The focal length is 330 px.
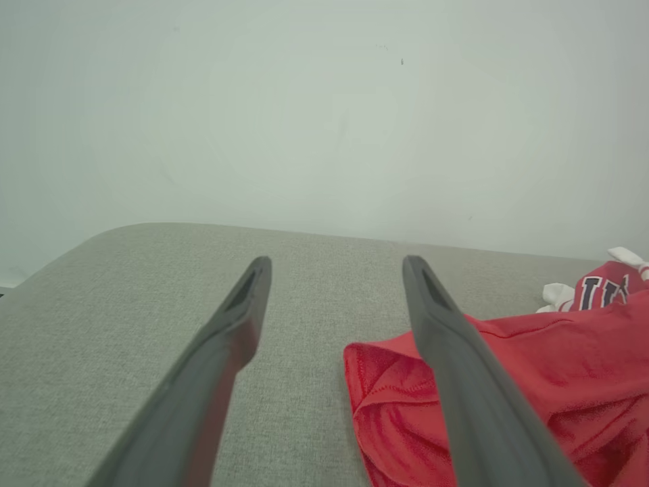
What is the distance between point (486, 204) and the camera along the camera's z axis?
60.9 cm

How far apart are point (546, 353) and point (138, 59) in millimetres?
673

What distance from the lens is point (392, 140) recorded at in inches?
22.42

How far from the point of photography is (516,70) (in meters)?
0.520

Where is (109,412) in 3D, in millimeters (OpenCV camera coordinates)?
(-137, 108, 200)

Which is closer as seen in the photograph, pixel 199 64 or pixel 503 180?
pixel 199 64

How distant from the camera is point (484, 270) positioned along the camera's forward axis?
0.397 m

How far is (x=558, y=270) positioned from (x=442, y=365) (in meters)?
0.449

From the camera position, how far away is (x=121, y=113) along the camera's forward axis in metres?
0.568

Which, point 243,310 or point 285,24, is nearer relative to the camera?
point 243,310

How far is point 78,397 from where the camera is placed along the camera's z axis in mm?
209

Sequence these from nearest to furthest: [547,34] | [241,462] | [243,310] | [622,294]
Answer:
[243,310] → [241,462] → [622,294] → [547,34]

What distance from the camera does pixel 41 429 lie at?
188mm

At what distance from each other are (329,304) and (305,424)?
0.392 feet

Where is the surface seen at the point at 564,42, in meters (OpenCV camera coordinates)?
(0.386, -0.325, 0.502)

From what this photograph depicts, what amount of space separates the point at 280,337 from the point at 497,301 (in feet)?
0.748

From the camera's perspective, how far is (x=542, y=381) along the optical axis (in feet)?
0.651

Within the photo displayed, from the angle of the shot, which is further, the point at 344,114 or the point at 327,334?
the point at 344,114

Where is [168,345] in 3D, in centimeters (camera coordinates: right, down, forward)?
(-12.1, 8.0, 25.0)

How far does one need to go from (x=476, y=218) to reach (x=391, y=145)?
0.732ft

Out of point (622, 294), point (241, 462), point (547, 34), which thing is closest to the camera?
point (241, 462)

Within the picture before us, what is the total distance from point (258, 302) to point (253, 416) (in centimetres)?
15.1

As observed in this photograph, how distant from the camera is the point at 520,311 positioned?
12.49 inches
